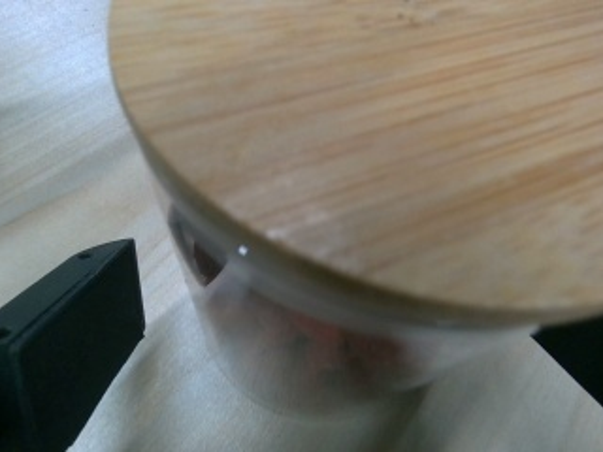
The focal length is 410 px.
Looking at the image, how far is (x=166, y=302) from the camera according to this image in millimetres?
109

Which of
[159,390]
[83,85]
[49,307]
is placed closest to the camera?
[49,307]

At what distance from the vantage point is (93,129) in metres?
0.13

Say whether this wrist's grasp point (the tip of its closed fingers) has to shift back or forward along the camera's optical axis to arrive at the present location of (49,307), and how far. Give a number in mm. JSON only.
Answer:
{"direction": "back", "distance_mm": 51}

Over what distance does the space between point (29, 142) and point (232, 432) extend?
0.351 ft

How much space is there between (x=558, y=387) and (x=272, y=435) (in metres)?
0.08

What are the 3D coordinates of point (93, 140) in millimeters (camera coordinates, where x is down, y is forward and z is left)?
(-28, 130, 67)

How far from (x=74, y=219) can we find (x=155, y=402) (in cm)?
5.6

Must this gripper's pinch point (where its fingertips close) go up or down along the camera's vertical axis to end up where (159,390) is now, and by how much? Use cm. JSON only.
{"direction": "down", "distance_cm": 3.3}

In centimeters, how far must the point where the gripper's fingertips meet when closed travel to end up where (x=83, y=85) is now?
10.4

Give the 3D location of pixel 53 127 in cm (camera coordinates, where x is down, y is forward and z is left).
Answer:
(-3.2, 13.0, 8.0)

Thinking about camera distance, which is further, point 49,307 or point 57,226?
point 57,226

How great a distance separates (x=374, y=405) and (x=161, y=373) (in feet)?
0.18

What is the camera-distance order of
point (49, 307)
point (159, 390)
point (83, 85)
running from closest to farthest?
point (49, 307) → point (159, 390) → point (83, 85)

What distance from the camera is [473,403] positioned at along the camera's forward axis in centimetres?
10.9

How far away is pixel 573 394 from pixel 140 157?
5.66 inches

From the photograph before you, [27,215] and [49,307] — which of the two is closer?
[49,307]

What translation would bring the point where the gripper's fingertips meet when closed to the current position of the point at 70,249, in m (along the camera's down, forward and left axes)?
(-0.001, -0.003, 0.071)

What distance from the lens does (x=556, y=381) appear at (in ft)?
0.37

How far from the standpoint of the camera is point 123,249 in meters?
0.08

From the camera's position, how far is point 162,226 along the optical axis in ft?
0.39

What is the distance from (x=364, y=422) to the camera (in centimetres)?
10.3

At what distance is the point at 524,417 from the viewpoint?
10.9cm

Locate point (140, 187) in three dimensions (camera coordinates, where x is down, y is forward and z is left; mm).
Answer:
(-12, 123, 49)

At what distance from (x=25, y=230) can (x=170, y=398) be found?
0.06 meters

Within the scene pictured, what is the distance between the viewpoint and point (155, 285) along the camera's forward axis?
4.34 inches
